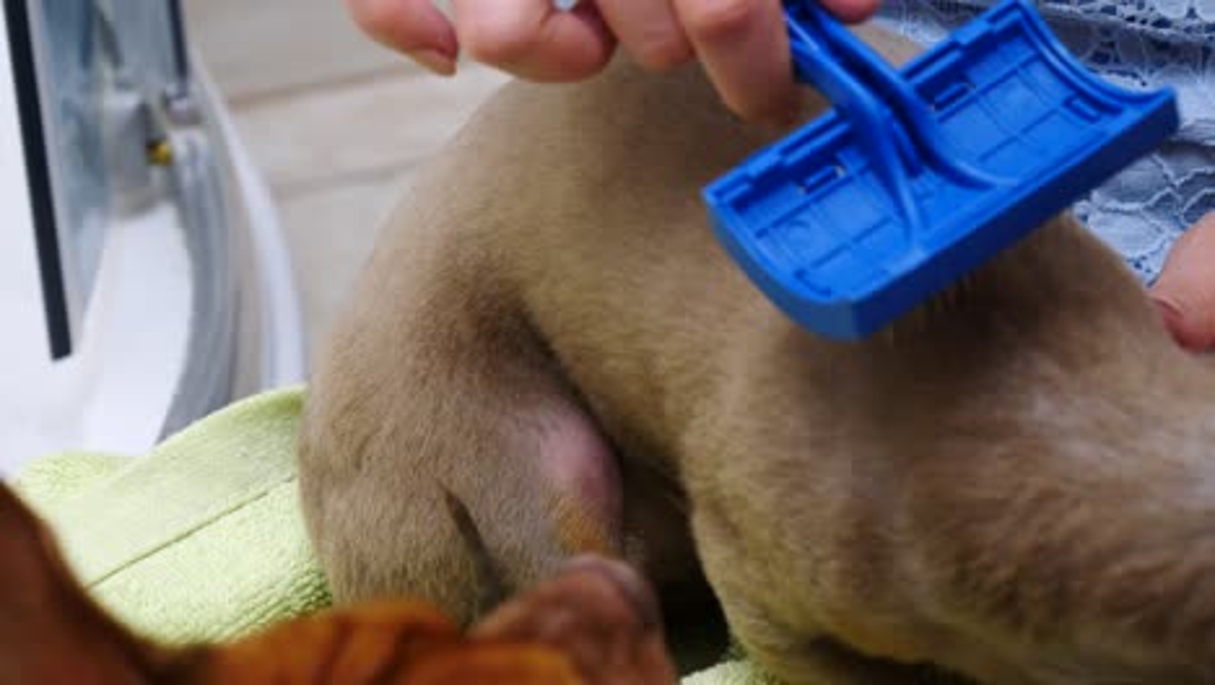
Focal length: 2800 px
Along the viewing axis, the green towel @ [190, 525] lies beyond point [912, 268] by 8.5 inches.
The picture puts point [878, 302] at a depth of 22.9 inches.
The distance between the camera and point [1164, 73] comes out to 30.2 inches.
In the real scene, point [1164, 73] and the green towel @ [190, 525] are separated by 11.8 inches, point to point.
The camera is separated from point [878, 577] by 25.4 inches.
Point [912, 268] and point [878, 302] sit about 0.4 inches from each other.
